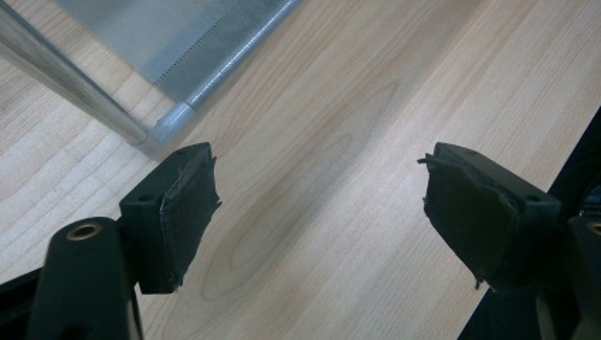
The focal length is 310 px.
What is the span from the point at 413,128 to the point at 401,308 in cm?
11.0

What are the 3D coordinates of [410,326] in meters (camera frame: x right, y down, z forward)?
(0.064, 0.091, 0.178)

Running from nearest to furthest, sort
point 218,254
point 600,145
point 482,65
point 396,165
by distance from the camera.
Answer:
point 218,254
point 396,165
point 482,65
point 600,145

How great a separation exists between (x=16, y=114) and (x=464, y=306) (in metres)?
0.28

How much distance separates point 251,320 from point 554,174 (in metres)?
0.22

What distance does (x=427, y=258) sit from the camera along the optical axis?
0.19 metres

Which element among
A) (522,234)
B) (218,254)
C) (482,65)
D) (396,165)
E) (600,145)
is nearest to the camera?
(522,234)

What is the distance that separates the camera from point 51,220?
0.520 ft

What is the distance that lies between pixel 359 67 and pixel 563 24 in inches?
6.56

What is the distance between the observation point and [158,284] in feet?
0.25

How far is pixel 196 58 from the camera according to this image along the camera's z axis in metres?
0.18

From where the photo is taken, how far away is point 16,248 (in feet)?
0.51

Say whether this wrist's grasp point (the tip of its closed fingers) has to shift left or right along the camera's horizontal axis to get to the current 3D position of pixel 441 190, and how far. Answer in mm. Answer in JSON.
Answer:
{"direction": "right", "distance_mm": 39}

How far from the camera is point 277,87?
0.616 ft

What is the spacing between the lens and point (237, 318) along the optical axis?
165mm

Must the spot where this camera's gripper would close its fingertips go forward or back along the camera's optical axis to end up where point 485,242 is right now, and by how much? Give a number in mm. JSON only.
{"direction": "back", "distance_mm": 31}

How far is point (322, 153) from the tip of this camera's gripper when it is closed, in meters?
0.08

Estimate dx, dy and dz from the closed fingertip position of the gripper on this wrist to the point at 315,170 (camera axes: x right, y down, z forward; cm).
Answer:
(0.4, 0.5, 7.6)

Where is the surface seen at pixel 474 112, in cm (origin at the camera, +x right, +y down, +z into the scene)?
(11.7, -3.9, 20.6)

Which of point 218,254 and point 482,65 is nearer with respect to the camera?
point 218,254

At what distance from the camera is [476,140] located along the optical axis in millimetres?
203

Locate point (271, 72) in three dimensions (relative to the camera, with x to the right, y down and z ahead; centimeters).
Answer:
(-1.8, -6.0, 18.8)

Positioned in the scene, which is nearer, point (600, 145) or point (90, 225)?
point (90, 225)

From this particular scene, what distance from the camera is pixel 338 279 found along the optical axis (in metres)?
0.18

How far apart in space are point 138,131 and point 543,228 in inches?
5.70

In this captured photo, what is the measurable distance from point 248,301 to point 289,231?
43 millimetres
